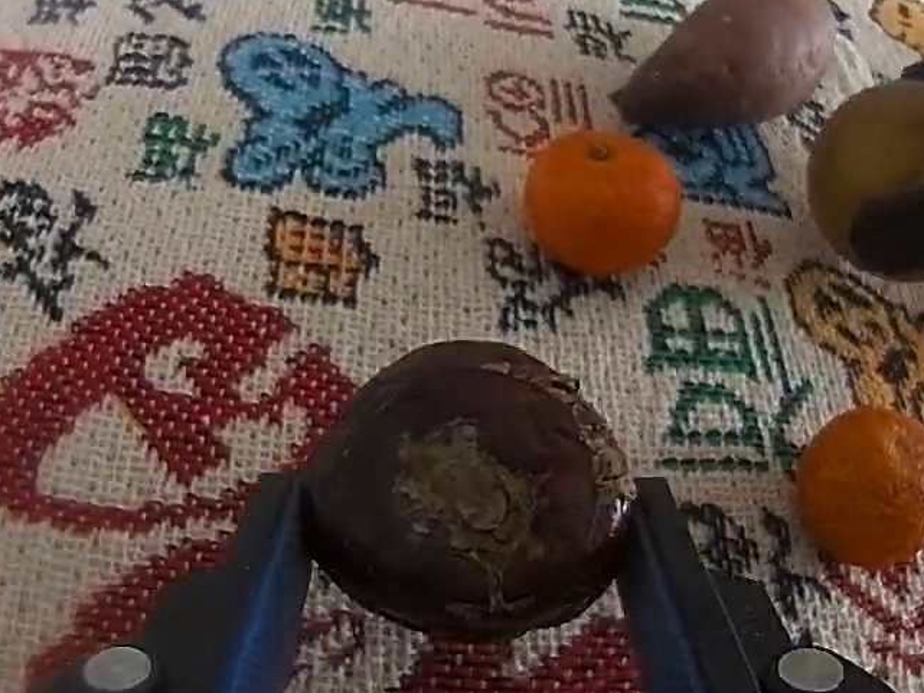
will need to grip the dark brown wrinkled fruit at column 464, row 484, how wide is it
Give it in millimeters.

approx. 41 millimeters

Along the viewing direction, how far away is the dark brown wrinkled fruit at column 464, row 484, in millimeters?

approx. 109 millimeters

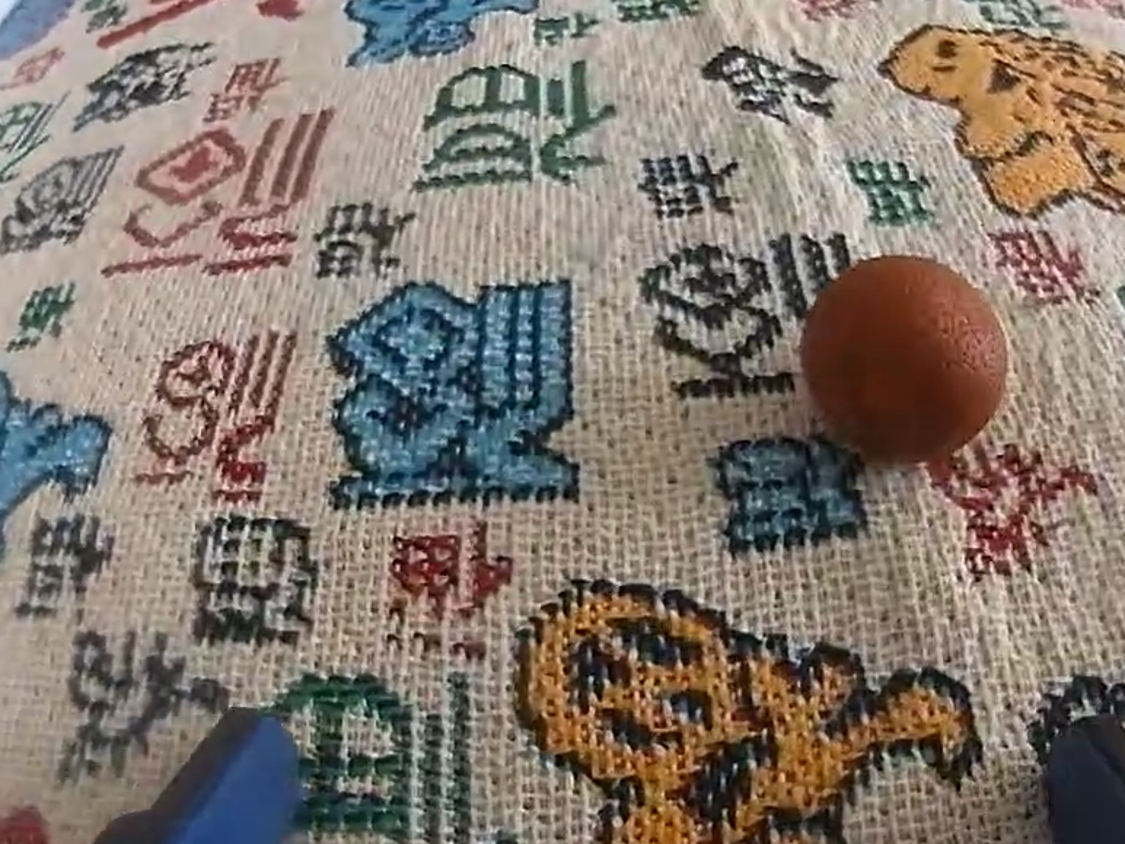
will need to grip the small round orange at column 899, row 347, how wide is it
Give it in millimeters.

approx. 31 millimeters

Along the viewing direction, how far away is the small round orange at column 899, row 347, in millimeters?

approx. 122 millimeters

